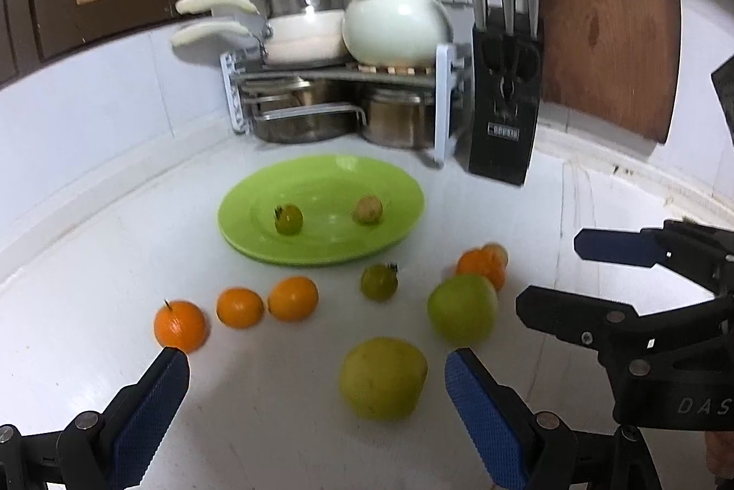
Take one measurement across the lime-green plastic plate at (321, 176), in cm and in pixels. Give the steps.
Physical span ≈ 21.5 cm
Opposite edges: (217, 210), (424, 210)
Span in pixels = 424 - 217 = 207 px
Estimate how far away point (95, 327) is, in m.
0.259
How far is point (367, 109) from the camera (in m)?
0.476
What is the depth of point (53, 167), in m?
0.367
